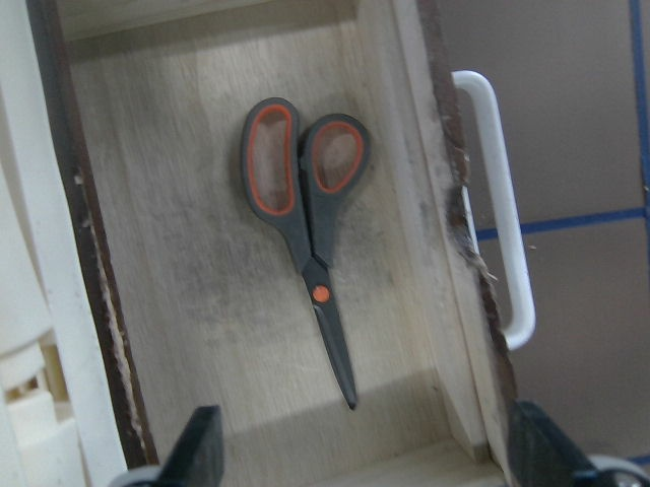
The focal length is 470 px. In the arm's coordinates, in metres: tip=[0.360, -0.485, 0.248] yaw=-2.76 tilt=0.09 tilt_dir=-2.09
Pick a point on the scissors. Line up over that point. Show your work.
Scissors: pixel (312, 177)
Going straight down, the gripper lands at: (333, 327)
Offset right in the image: about -0.011 m
Offset up in the image: about 0.093 m
Image right, in the arm's axes = (cos(yaw), sin(yaw)) = (cos(-2.76), sin(-2.76)) = (-0.928, -0.372)
Image up, in the arm's axes = (-sin(yaw), cos(yaw)) = (0.372, -0.928)
Move = offset right * image right + offset up * image up = -0.011 * (-0.928, -0.372) + 0.093 * (0.372, -0.928) = (0.045, -0.082) m
Goal = tip + move = (0.360, -0.485) + (0.045, -0.082) = (0.405, -0.567) m
Distance to move = sqrt(0.045^2 + (-0.082)^2) = 0.094 m
Already lined up (within 0.02 m)? 0.094 >= 0.02, so no
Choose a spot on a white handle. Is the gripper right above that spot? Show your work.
White handle: pixel (470, 81)
Going straight down, the gripper lands at: (333, 327)
Offset right in the image: about 0.076 m
Offset up in the image: about 0.141 m
Image right, in the arm's axes = (cos(yaw), sin(yaw)) = (cos(-2.76), sin(-2.76)) = (-0.928, -0.372)
Image up, in the arm's axes = (-sin(yaw), cos(yaw)) = (0.372, -0.928)
Move = offset right * image right + offset up * image up = 0.076 * (-0.928, -0.372) + 0.141 * (0.372, -0.928) = (-0.018, -0.159) m
Goal = tip + move = (0.360, -0.485) + (-0.018, -0.159) = (0.342, -0.644) m
Distance to move = sqrt((-0.018)^2 + (-0.159)^2) = 0.160 m
Lined up (within 0.02 m)? 0.160 >= 0.02, so no
